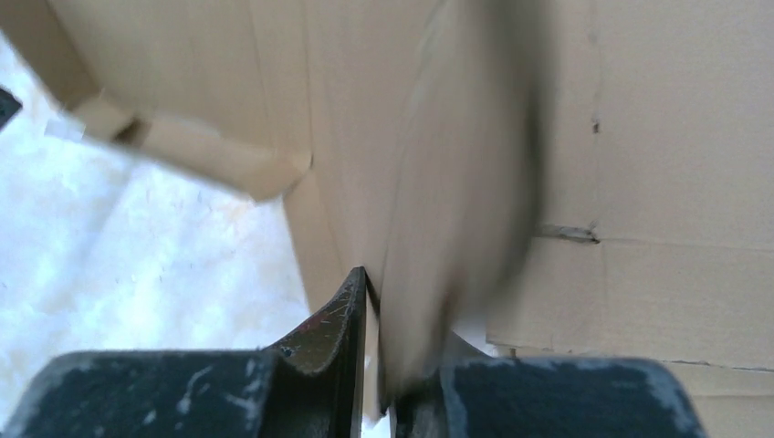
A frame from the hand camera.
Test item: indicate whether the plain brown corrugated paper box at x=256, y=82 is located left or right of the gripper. left
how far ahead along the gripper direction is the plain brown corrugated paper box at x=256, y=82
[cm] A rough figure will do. 13 cm
